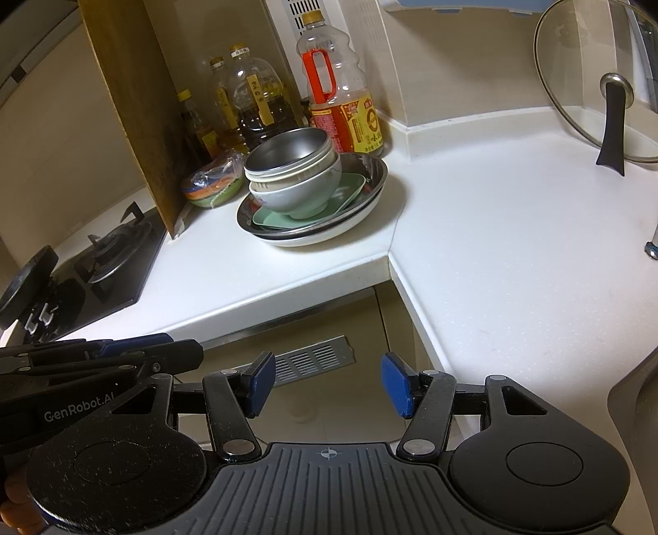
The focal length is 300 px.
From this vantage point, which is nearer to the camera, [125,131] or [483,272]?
[483,272]

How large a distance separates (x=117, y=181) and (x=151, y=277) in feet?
1.862

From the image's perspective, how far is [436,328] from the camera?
0.256 m

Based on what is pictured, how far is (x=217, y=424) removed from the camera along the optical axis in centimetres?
6.5

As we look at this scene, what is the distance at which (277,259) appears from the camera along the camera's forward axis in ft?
1.302

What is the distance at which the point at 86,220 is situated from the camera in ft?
2.746

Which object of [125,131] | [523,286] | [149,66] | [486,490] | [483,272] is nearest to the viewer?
[486,490]

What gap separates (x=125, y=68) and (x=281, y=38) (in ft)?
1.092

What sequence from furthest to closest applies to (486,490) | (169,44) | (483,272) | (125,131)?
(169,44) → (125,131) → (483,272) → (486,490)

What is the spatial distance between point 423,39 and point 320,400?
2.237 ft

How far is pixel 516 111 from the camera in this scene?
17.45 inches

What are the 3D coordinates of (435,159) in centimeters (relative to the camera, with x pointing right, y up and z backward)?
(18.8, 21.3, -47.6)

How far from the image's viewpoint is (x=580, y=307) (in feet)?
0.708

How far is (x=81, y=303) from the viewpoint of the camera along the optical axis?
514 mm

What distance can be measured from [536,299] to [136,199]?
984 millimetres

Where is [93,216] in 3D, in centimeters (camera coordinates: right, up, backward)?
(-82.2, 23.4, -83.4)

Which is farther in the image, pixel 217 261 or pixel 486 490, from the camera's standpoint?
pixel 217 261

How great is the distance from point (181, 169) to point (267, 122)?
0.265 m

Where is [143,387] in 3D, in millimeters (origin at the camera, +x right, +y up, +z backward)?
(-55, -31, -77)

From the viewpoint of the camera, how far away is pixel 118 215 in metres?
0.742

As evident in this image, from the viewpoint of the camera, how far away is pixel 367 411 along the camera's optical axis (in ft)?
2.172

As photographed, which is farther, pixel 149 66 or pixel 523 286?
pixel 149 66

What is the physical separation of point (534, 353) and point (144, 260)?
0.631 meters
